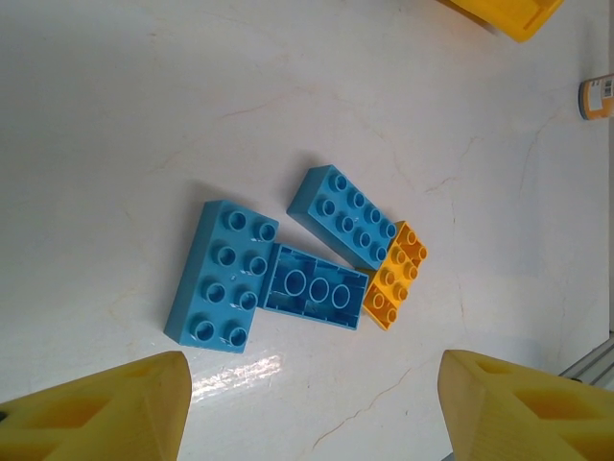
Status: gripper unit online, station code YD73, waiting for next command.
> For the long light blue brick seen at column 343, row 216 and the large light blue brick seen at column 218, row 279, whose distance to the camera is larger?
long light blue brick
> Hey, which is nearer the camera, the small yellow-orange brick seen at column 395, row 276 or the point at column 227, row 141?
point at column 227, row 141
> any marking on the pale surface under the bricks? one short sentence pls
It has thin, irregular brownish lines that look like cracks or veins.
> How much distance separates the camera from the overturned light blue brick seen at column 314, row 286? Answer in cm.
20.0
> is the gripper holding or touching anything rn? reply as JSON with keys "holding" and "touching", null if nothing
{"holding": null, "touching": null}
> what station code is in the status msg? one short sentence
The station code is YD73.
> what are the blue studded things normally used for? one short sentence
They are toy bricks for snapping together to build things.
